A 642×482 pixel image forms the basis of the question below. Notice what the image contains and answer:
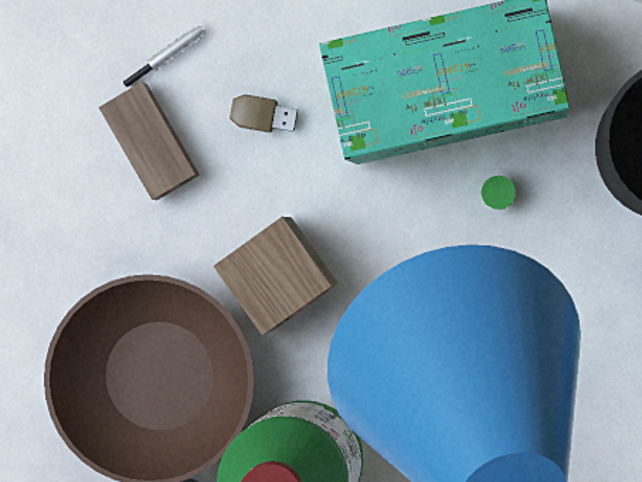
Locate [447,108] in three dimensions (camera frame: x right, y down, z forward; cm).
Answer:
(6.3, -6.6, 101.6)

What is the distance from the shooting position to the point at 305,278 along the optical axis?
1.061 m

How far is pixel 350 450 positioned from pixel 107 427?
0.143 meters

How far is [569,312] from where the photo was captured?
2.556 ft

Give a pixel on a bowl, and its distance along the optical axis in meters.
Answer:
(148, 380), 1.110 meters

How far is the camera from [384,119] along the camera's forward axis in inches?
40.11

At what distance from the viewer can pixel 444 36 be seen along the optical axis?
101.6 cm

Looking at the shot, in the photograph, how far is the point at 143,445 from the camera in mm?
1103

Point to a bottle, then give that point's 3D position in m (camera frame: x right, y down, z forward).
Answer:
(289,474), at (-0.015, 0.109, 0.951)

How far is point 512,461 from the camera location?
70.9 cm

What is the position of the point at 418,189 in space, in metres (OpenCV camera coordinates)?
(0.053, -0.028, 1.099)

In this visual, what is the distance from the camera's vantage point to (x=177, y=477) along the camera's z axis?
1.076 metres

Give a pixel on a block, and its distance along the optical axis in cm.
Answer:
[149, 141], 109.7 cm

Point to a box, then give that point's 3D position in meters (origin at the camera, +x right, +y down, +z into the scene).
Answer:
[445, 78], at (0.062, -0.080, 1.016)

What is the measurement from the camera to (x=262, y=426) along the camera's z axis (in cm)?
99.6
